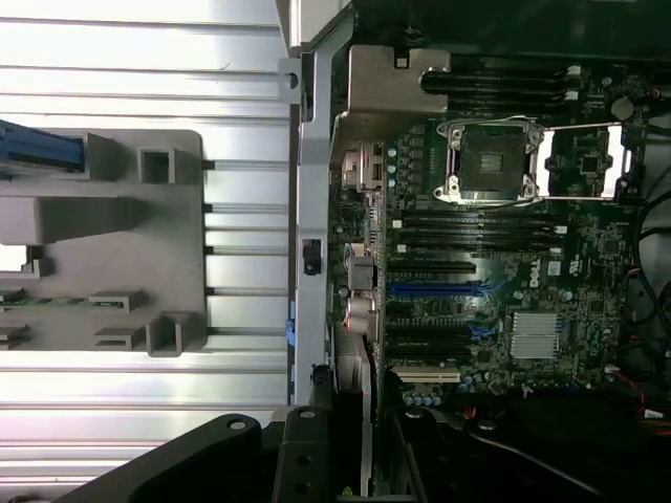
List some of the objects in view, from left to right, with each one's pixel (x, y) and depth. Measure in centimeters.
- blue plastic part: [18, 143]; 26.5 cm
- black memory slot: [403, 266]; 37.7 cm
- black memory slot: [408, 222]; 37.1 cm
- black memory slot: [412, 243]; 37.3 cm
- blue expansion slot: [477, 290]; 38.2 cm
- green motherboard: [489, 253]; 37.9 cm
- black memory slot: [503, 217]; 37.5 cm
- black memory slot: [506, 235]; 37.7 cm
- silver heatsink: [535, 335]; 38.7 cm

